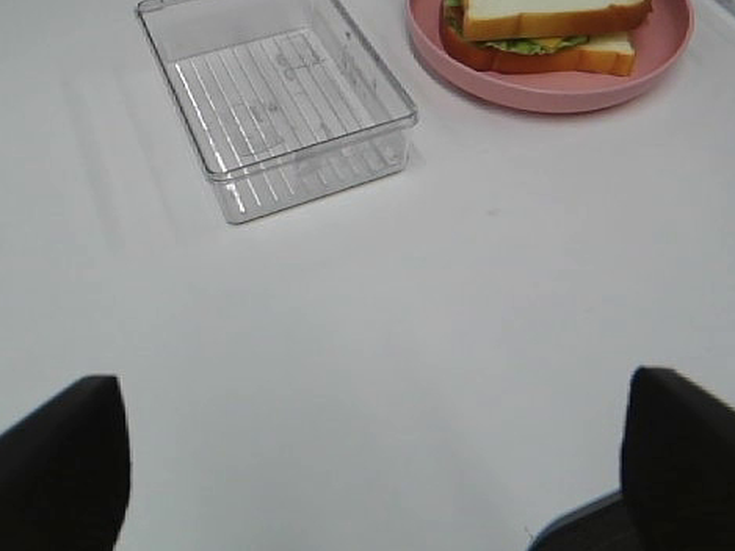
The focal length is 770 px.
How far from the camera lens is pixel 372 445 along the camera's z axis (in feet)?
1.261

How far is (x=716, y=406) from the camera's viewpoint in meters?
0.105

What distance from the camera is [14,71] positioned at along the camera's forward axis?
56.2cm

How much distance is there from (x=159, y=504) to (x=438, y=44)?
37.1cm

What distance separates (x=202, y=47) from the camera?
22.46 inches

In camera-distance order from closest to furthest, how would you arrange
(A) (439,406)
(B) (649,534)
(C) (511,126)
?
(B) (649,534) < (A) (439,406) < (C) (511,126)

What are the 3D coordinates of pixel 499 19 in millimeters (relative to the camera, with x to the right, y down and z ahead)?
(90, -175, 518)

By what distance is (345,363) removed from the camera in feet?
1.352

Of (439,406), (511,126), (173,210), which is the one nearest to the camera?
(439,406)

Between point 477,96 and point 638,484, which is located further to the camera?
point 477,96

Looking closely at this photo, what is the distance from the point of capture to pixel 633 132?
51.8cm

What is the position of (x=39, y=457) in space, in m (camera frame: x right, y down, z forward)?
(-0.038, 0.021, 0.093)

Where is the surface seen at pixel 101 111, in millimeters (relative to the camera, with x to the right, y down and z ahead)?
(-185, -114, 534)

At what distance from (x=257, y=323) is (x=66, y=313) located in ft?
0.347

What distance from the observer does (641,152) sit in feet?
1.663

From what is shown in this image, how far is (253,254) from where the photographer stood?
458 millimetres

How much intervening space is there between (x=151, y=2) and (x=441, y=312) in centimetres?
30.1

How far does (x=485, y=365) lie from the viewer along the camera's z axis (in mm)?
411

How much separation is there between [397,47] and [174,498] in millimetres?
363

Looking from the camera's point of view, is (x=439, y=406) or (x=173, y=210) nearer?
(x=439, y=406)

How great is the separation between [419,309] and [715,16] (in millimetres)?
370

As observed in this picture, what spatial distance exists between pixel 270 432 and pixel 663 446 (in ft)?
0.983

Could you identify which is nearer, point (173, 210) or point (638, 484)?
point (638, 484)
